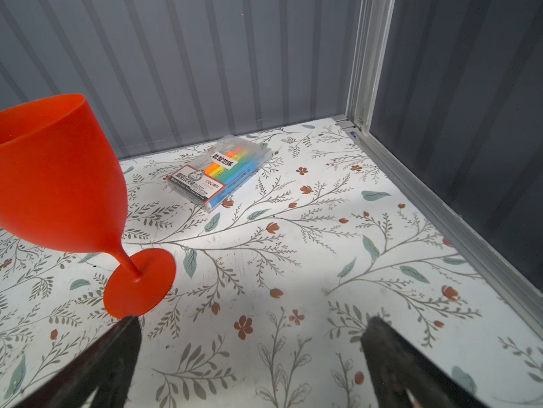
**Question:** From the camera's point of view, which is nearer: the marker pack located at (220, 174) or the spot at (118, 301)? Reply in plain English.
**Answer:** Between the marker pack located at (220, 174) and the spot at (118, 301), the one that comes first in depth is the spot at (118, 301).

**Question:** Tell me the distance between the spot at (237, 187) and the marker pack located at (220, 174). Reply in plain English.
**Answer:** A string stretched from the spot at (237, 187) to the marker pack located at (220, 174) would measure 0.031 metres.

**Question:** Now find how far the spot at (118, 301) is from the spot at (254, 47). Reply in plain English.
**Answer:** The spot at (254, 47) and the spot at (118, 301) sit about 0.396 metres from each other.

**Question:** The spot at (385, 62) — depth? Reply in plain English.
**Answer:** The estimated depth of the spot at (385, 62) from the camera is 0.399 metres.

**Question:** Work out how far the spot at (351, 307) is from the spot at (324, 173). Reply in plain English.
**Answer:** The spot at (351, 307) and the spot at (324, 173) sit about 0.178 metres from each other.

